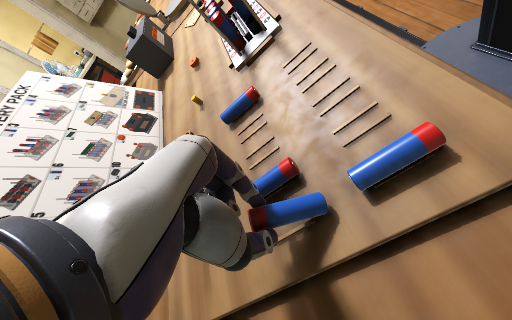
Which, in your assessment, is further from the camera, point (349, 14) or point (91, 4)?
point (91, 4)

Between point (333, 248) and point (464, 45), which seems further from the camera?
point (464, 45)

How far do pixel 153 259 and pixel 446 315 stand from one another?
0.614 feet

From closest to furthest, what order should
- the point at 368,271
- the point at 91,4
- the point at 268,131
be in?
the point at 368,271 < the point at 268,131 < the point at 91,4

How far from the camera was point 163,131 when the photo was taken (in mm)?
541

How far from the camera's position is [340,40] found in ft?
0.89

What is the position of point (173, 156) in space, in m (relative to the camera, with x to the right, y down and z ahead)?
(-0.041, -0.002, 0.108)

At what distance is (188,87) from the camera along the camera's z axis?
0.52 m

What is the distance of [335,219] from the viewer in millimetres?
195

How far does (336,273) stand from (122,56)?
14.612 ft

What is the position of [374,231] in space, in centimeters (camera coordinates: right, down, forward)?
(9.6, 5.8, 17.3)

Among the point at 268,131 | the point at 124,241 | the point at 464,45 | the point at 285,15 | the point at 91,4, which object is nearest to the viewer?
the point at 124,241

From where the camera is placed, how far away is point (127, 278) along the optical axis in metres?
0.06

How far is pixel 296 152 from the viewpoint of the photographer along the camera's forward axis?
0.819ft

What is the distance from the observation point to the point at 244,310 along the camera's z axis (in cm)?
22.9

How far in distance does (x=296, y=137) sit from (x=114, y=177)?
0.35 metres

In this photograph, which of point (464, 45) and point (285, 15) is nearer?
point (285, 15)

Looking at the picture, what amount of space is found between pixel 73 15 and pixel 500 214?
4.73 metres

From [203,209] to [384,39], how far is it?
0.861 ft

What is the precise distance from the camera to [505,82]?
2.086 feet

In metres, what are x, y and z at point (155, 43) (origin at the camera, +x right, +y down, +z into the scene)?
(-0.296, -0.343, 0.631)

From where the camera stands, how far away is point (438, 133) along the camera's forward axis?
0.15 metres

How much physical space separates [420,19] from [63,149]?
1.63 metres
